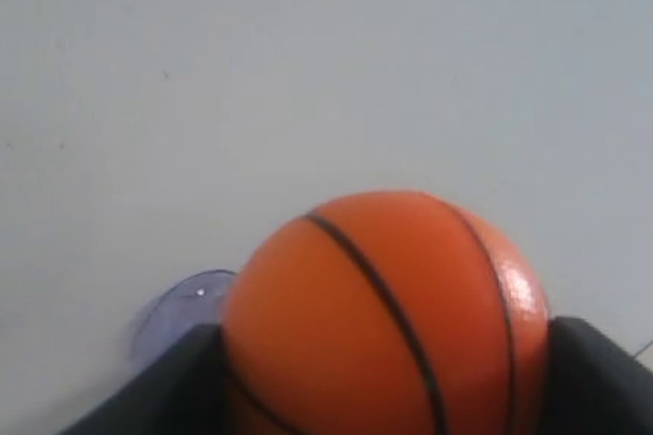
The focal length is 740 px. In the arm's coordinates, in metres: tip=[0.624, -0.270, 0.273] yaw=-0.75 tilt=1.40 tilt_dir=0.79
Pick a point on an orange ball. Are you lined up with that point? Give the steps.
Orange ball: at (384, 372)
Spot straight below the gripper: (395, 407)
Error right in the picture ≈ -0.005 m
Error up in the picture ≈ -0.009 m, after correcting for the viewing angle (in raw pixels, the point is above the landing spot)
Picture right, in the arm's axes = (cos(yaw), sin(yaw)) = (cos(-0.75), sin(-0.75)) = (0.732, -0.682)
Picture up, in the arm's axes = (-sin(yaw), cos(yaw)) = (0.682, 0.732)
Move = error right × picture right + error up × picture up = -0.005 × (0.732, -0.682) + (-0.009) × (0.682, 0.732) = (-0.010, -0.003) m
Goal = tip + move = (0.624, -0.270) + (-0.010, -0.003) = (0.614, -0.273) m
Distance to move = √((-0.010)² + (-0.003)²) = 0.010 m
Lined up (within 0.02 m)? 0.010 < 0.02, so yes
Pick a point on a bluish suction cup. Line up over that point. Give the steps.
Bluish suction cup: at (174, 320)
Spot straight below the gripper: (395, 407)
Error right in the picture ≈ -0.051 m
Error up in the picture ≈ 0.077 m
Picture right, in the arm's axes = (cos(yaw), sin(yaw)) = (cos(-0.75), sin(-0.75)) = (0.732, -0.682)
Picture up, in the arm's axes = (-sin(yaw), cos(yaw)) = (0.682, 0.732)
Move = error right × picture right + error up × picture up = -0.051 × (0.732, -0.682) + 0.077 × (0.682, 0.732) = (0.015, 0.091) m
Goal = tip + move = (0.624, -0.270) + (0.015, 0.091) = (0.639, -0.179) m
Distance to move = √(0.015² + 0.091²) = 0.092 m
Lined up to begin with (within 0.02 m)? 0.092 ≥ 0.02, so no
